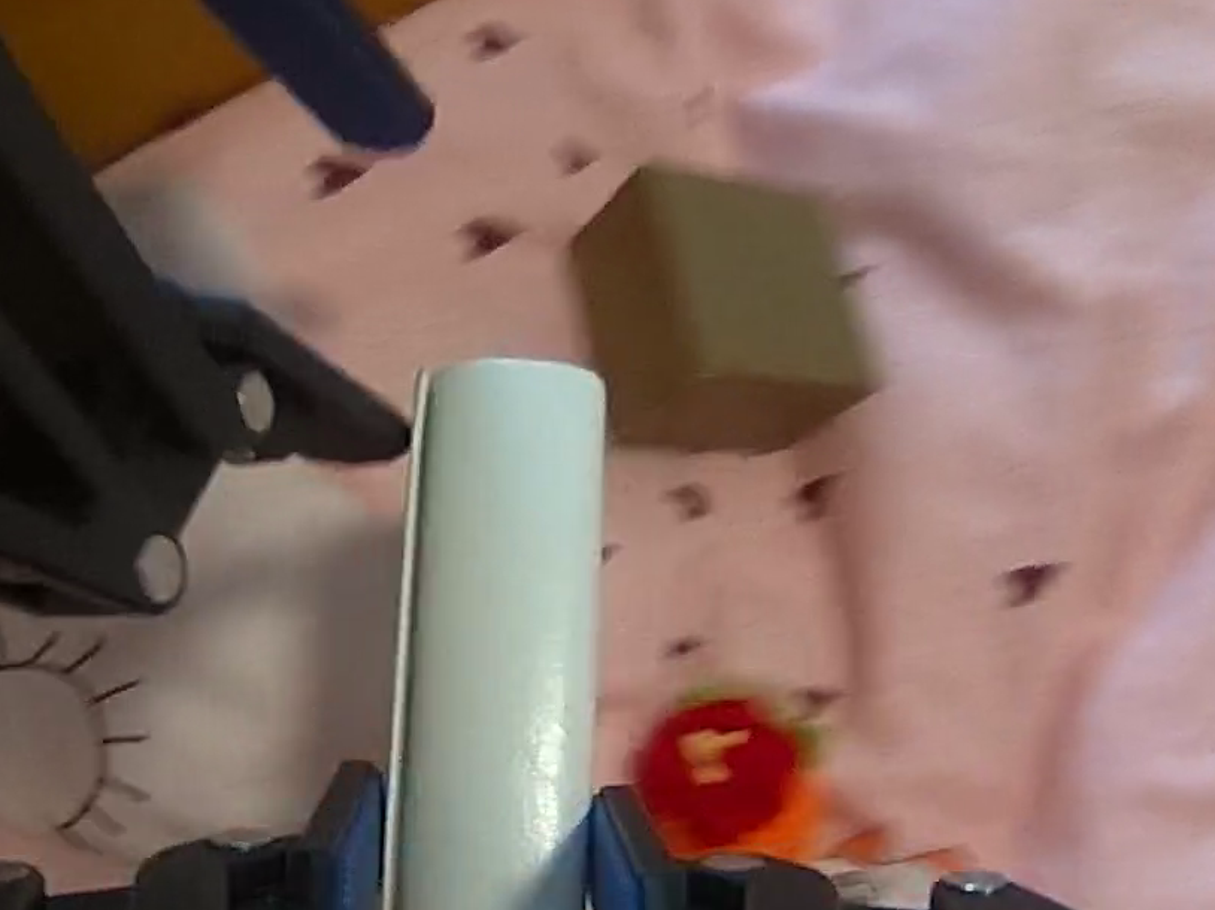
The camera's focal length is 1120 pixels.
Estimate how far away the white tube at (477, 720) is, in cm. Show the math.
Real size ≈ 2.5 cm
Endpoints: (393, 717), (593, 725)
Size in the image = √((593 − 393)² + (725 − 717)²) = 200 px
Distance = focal length × real size ÷ size in the image = 1120 × 2.5 ÷ 200 = 14.0 cm
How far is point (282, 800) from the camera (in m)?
0.24
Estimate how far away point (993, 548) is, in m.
0.27
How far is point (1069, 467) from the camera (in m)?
0.27
